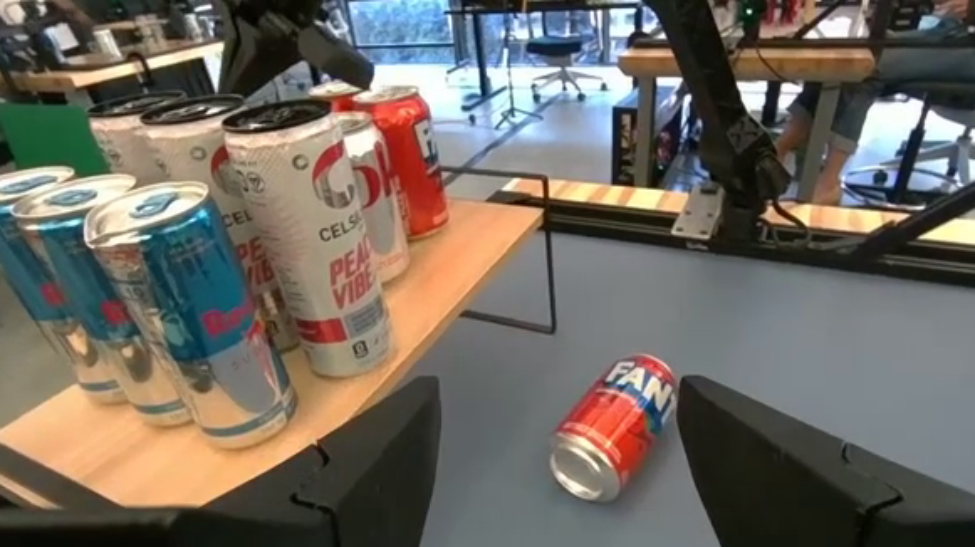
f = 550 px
Question: Would a small pan to the right move the tall can at (158, 242) closer to the edge of the picture?
Answer: yes

Question: Looking at a see-through print of this image from the printed side, is the red can at (610, 428) to the left or right of the tall can at (158, 242)?
Answer: right

Question: Looking from the camera, where would a wedge on the slim can at (51, 213) stop it from drifting sideways into the red can at (610, 428), left or right?
Answer: right

Question: If the gripper moved sideways into the slim can at (51, 213), which side of the gripper, left or right, would trail behind the contact, as the camera sees it?
Answer: right

